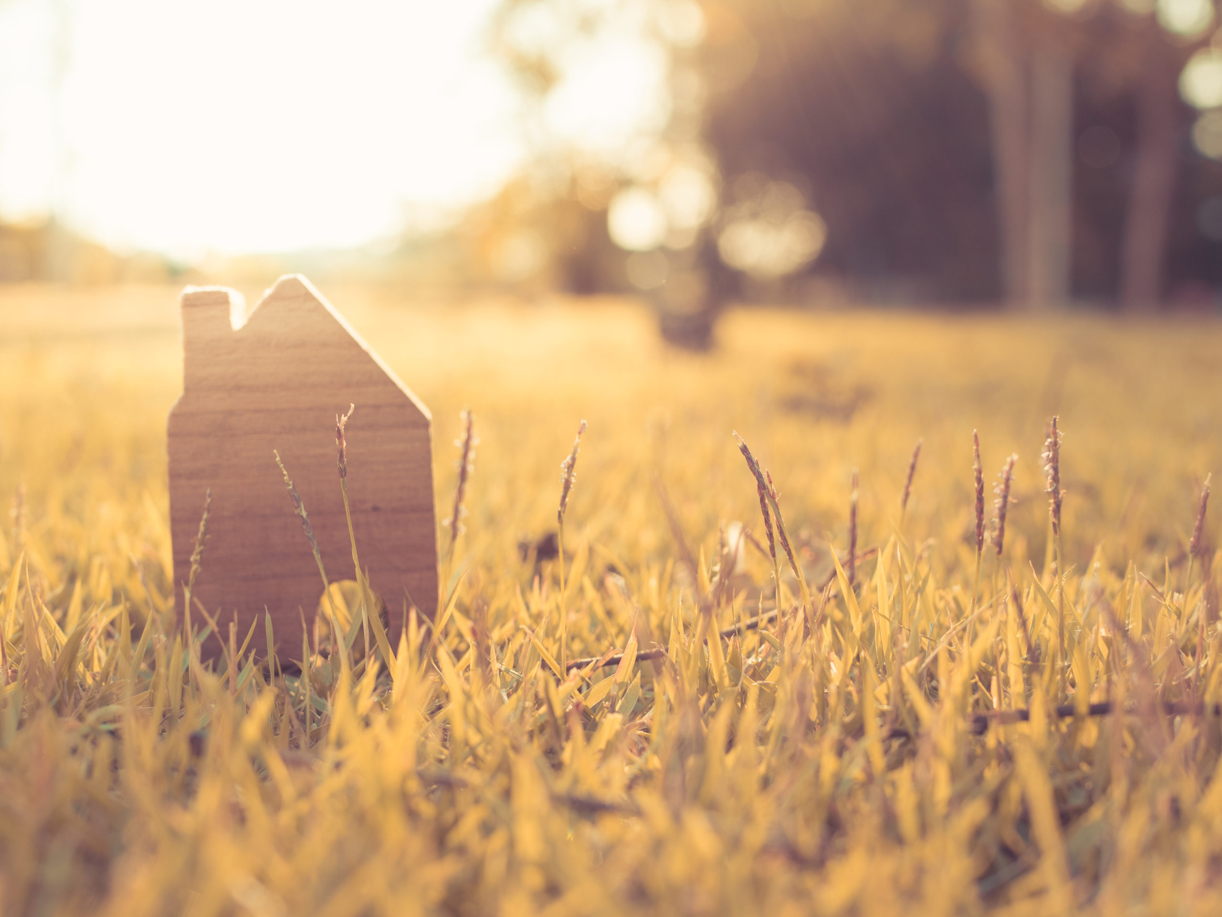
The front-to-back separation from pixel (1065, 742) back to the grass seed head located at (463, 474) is 3.8 cm.
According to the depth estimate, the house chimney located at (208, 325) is 23.7 cm from the camera.
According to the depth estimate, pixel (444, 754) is 19.8 cm from the camera.
